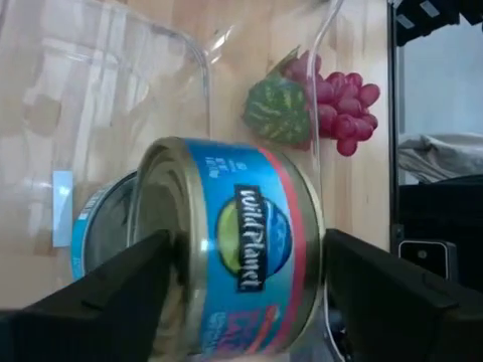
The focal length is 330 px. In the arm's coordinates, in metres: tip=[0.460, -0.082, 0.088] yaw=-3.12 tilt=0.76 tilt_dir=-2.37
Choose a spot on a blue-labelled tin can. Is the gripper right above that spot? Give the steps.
Blue-labelled tin can: at (247, 250)
Going straight down, the gripper lands at: (250, 240)
Gap right in the picture ≈ -0.012 m
Gap up in the picture ≈ -0.003 m
Picture right, in the arm's axes = (cos(yaw), sin(yaw)) = (cos(-3.12), sin(-3.12)) = (-1.000, -0.022)
Picture up, in the arm's axes = (-sin(yaw), cos(yaw)) = (0.022, -1.000)
Move = gap right × picture right + gap up × picture up = -0.012 × (-1.000, -0.022) + (-0.003) × (0.022, -1.000) = (0.012, 0.003) m
Goal = tip + move = (0.460, -0.082) + (0.012, 0.003) = (0.472, -0.079) m
Length of the move = √(0.012² + 0.003²) = 0.012 m
Lined up (within 0.02 m)? 0.012 < 0.02, so yes
